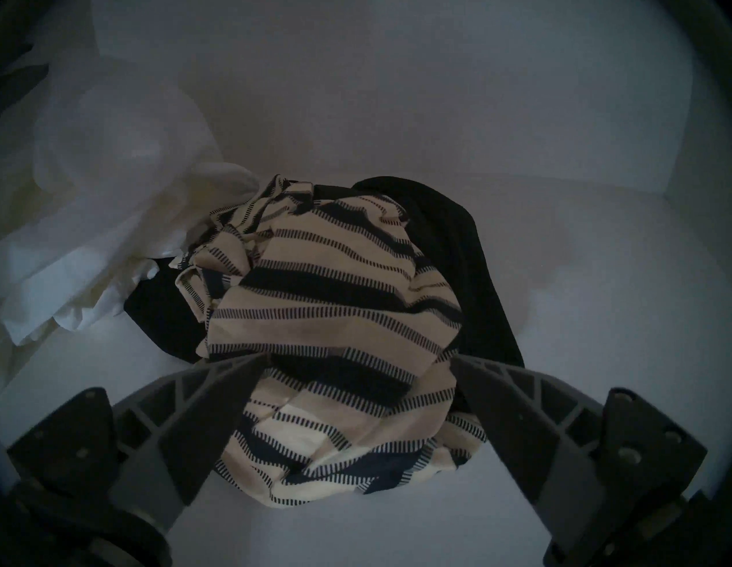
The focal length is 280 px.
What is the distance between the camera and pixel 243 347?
134 mm

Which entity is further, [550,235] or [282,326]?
[550,235]

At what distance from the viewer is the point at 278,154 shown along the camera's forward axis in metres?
0.445

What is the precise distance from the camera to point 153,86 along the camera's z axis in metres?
0.202

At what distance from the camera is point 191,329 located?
8.49 inches

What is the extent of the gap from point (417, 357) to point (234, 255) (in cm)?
12.8

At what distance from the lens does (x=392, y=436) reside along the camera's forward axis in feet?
0.392

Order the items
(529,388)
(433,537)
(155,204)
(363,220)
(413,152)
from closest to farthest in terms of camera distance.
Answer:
(529,388) < (433,537) < (363,220) < (155,204) < (413,152)

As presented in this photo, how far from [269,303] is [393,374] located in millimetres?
66

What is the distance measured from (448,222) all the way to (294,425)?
21.8cm

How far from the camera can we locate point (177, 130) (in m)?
0.216

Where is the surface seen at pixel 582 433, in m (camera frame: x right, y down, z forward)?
(0.055, 0.038, 0.061)

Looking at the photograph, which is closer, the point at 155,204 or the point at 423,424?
the point at 423,424

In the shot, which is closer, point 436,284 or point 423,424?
point 423,424

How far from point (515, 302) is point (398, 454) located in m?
0.163

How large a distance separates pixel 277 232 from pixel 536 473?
6.12 inches

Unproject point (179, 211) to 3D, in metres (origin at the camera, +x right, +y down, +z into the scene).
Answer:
(-0.180, -0.069, 0.251)

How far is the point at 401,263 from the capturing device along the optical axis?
0.171 meters

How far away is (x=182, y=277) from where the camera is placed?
0.239 m

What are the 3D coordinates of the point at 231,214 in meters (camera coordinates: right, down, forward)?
(-0.140, -0.072, 0.282)

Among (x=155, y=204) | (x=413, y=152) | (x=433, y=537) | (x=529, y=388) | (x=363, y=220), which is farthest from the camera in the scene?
(x=413, y=152)

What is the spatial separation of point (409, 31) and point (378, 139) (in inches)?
5.79

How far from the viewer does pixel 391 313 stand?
13.1 centimetres
